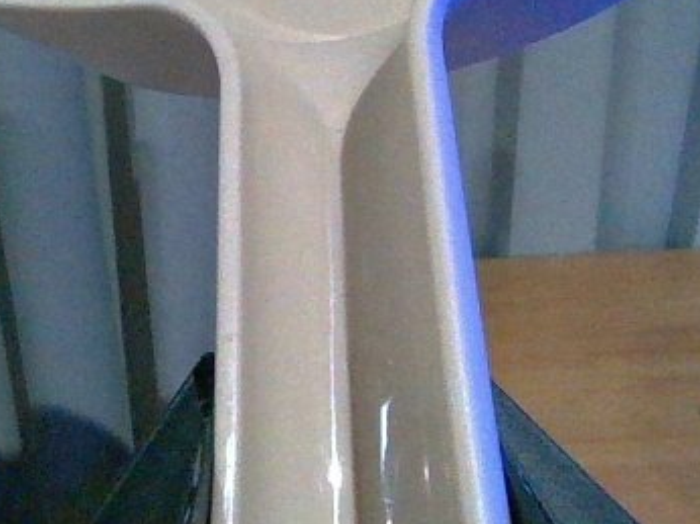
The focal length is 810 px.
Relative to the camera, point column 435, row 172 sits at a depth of 86 millimeters.
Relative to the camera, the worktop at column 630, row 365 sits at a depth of 676 millimeters.
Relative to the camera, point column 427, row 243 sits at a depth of 84 millimeters.
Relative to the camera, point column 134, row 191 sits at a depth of 748 millimeters.
